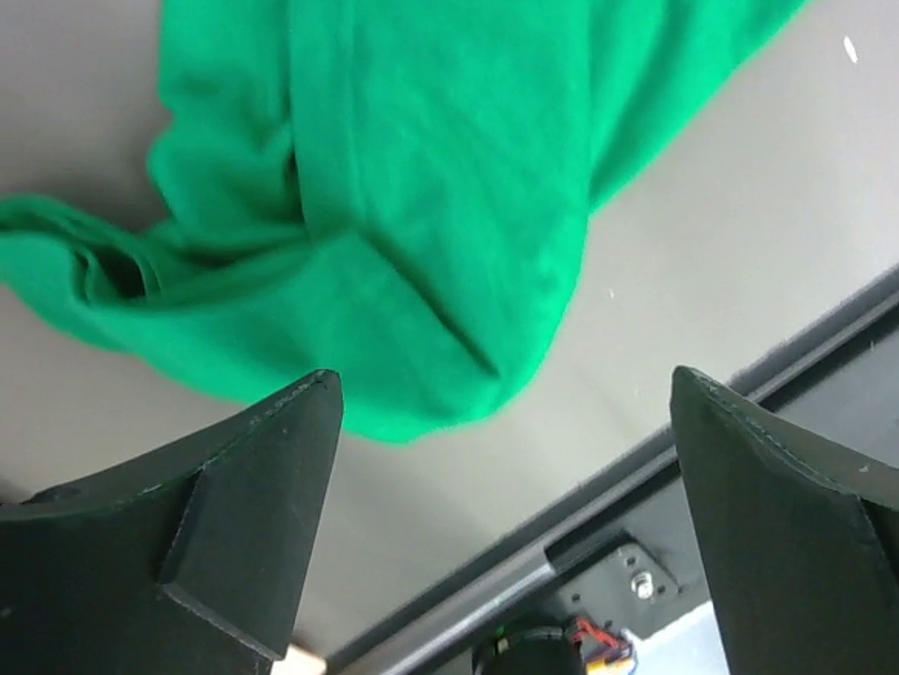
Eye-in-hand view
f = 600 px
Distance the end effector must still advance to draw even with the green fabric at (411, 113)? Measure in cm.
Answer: About 10.1 cm.
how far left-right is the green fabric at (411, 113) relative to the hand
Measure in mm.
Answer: Left 32 mm.
